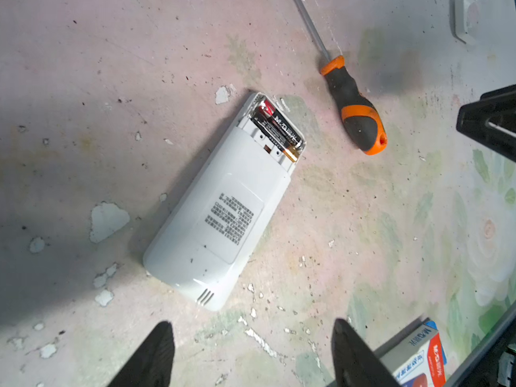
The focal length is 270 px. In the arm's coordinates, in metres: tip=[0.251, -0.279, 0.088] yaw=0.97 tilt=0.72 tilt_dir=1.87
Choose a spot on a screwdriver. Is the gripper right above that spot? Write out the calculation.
Screwdriver: at (361, 120)
Going straight down, the gripper lands at: (193, 285)
Error right in the image ~ 0.132 m
Error up in the image ~ 0.103 m
Image right, in the arm's axes = (cos(yaw), sin(yaw)) = (cos(0.97), sin(0.97)) = (0.565, 0.825)
Image up, in the arm's axes = (-sin(yaw), cos(yaw)) = (-0.825, 0.565)
Move = error right * image right + error up * image up = 0.132 * (0.565, 0.825) + 0.103 * (-0.825, 0.565) = (-0.010, 0.167) m
Goal = tip + move = (0.251, -0.279) + (-0.010, 0.167) = (0.241, -0.112) m
Length of the move = sqrt((-0.010)**2 + 0.167**2) = 0.167 m
Lined up (within 0.02 m)? 0.167 >= 0.02, so no
